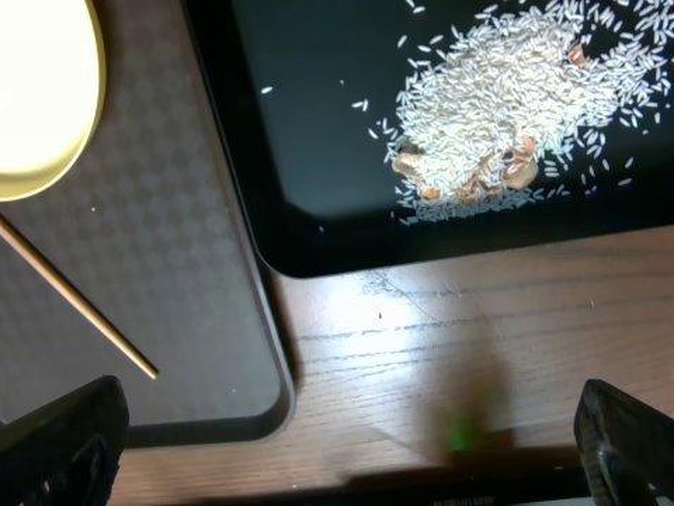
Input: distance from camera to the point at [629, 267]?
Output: Estimated at 271 millimeters.
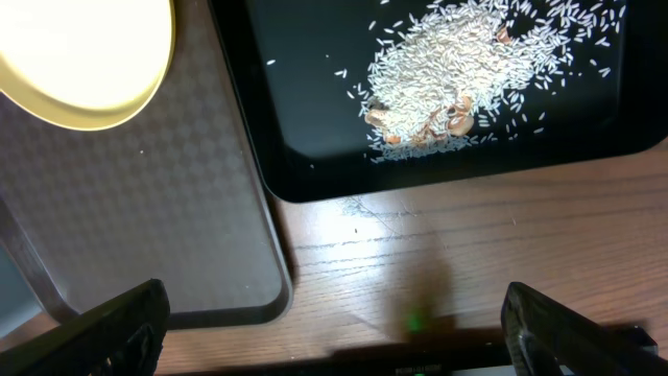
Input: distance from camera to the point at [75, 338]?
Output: Estimated at 65 millimeters.
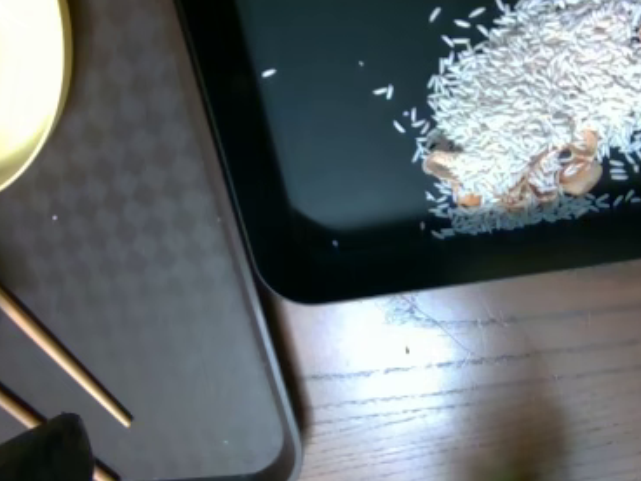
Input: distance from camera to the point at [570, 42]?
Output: Estimated at 237 millimeters.
